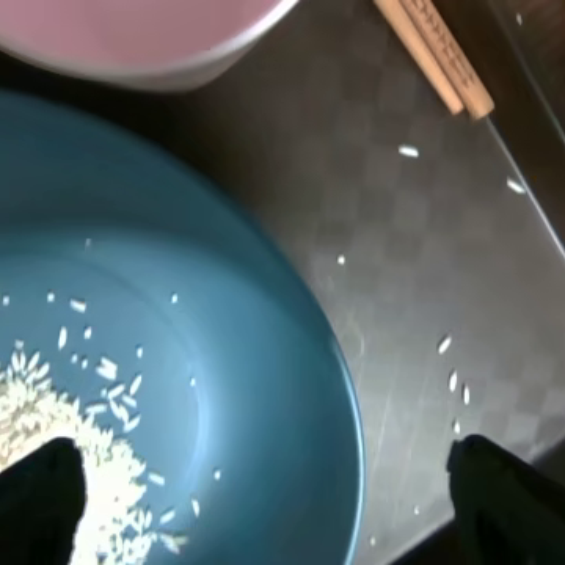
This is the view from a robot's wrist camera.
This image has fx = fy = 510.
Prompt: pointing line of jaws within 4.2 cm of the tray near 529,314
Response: no

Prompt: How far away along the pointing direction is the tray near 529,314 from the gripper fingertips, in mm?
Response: around 91 mm

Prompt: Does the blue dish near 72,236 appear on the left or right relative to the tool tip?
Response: left

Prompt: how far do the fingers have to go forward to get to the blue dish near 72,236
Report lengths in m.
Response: around 0.073 m

